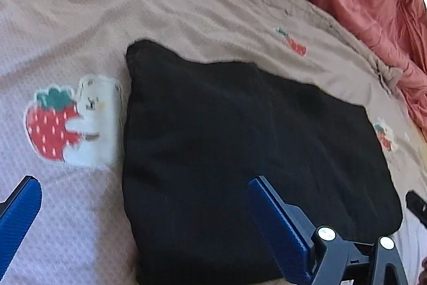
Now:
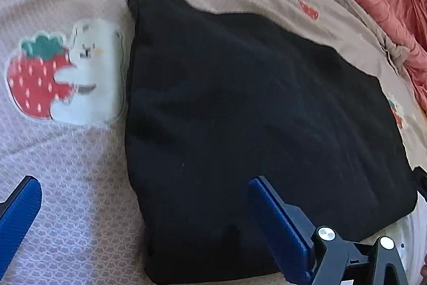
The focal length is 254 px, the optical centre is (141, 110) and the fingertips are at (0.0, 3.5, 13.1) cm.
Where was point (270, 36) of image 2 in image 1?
[252, 83]
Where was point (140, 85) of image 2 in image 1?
[134, 134]
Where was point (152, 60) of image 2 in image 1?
[145, 112]
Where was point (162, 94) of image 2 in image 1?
[154, 141]
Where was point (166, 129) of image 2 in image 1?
[155, 173]
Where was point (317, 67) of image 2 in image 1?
[299, 106]
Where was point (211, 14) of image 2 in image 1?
[200, 64]
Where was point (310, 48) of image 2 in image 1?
[293, 89]
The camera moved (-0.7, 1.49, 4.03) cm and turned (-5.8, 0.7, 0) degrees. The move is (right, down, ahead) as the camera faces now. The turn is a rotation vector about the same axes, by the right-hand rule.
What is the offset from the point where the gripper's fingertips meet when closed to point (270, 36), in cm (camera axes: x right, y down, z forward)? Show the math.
In image 1: (252, 83)
Lens distortion: too large to triangulate
Depth by eye ≈ 20.9 cm
Right of the camera ≈ 12.0 cm
Down from the camera ≈ -7.0 cm
From the fingertips = (right, down, depth) - fingertips = (12.0, -7.0, 20.9) - (0.0, 3.5, 13.1) = (12.0, -10.5, 7.8) cm
Between the fingers? no
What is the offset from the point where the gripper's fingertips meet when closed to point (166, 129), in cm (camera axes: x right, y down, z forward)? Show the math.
In image 1: (155, 173)
Lens distortion: too large to triangulate
Depth by eye ≈ 13.6 cm
Right of the camera = (x - centre x) × depth / focal length = (166 - 141) × 13.6 / 254 = 1.3 cm
Down from the camera = (y - centre y) × depth / focal length = (129 - 110) × 13.6 / 254 = 1.0 cm
From the fingertips = (right, down, depth) - fingertips = (1.3, 1.0, 13.6) - (0.0, 3.5, 13.1) = (1.3, -2.5, 0.5) cm
Between the fingers? no
